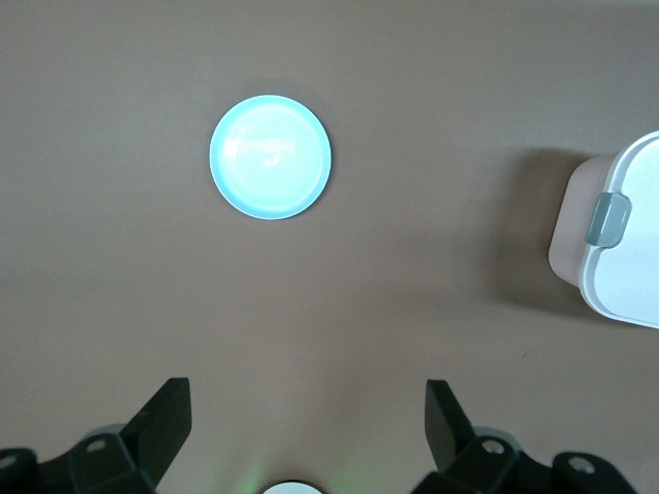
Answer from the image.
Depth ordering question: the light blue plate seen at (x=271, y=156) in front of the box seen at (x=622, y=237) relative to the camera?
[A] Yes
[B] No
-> B
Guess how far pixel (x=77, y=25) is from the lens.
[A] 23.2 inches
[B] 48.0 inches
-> A
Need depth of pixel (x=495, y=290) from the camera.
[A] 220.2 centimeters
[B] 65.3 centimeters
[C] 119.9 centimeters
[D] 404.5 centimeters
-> B
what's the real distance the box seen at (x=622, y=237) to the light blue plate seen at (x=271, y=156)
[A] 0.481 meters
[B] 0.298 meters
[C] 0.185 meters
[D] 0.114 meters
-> A
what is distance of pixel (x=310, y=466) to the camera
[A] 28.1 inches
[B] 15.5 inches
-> A
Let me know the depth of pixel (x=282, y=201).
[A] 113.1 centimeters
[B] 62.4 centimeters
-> B
